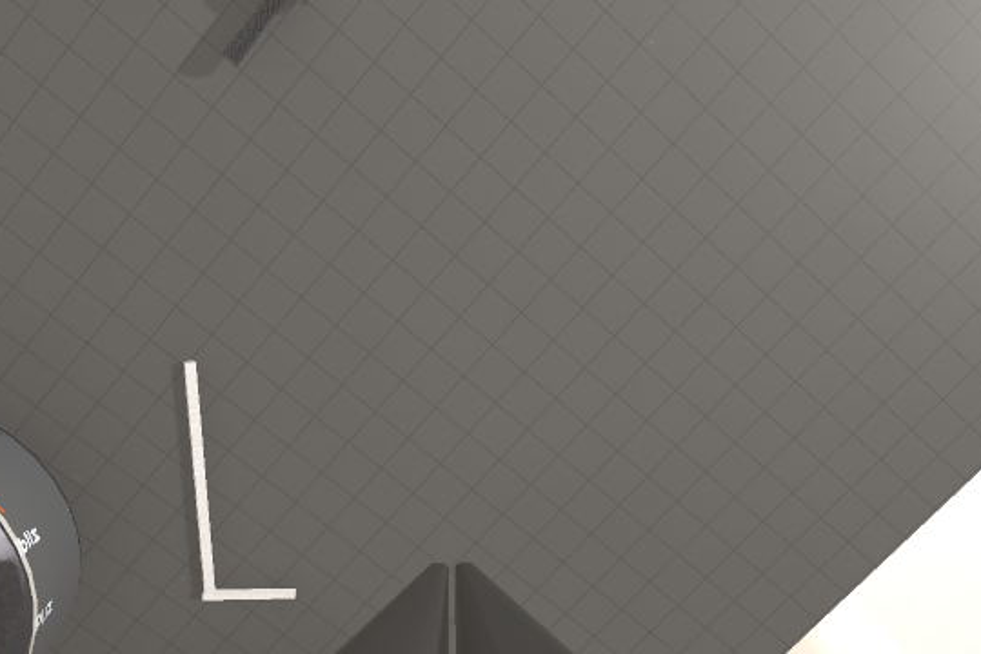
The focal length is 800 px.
### Could you tell me how far to the left or right the hex key at [204, 505] is from the fingers?
Left: 0.068 m

### Is the target, the bolt at [253, 29], left or right of where the fingers are?
Left

### do i go right to grab pixel [24, 75]?
No

### Tell me whether the hand should shift up or down, as the wrist camera sees it, to point at the bolt at [253, 29].
Up

### Check whether the end effector's approach axis comes within 0.02 m of pixel [465, 218].
No

### The gripper tips — how far from pixel [927, 445]?
Roughly 0.161 m

### Estimate how much forward motion is left before the fingertips come level with the bolt at [253, 29].
Roughly 0.082 m

### Point the gripper at pixel [24, 75]: going by the camera picture, up or down?
Up

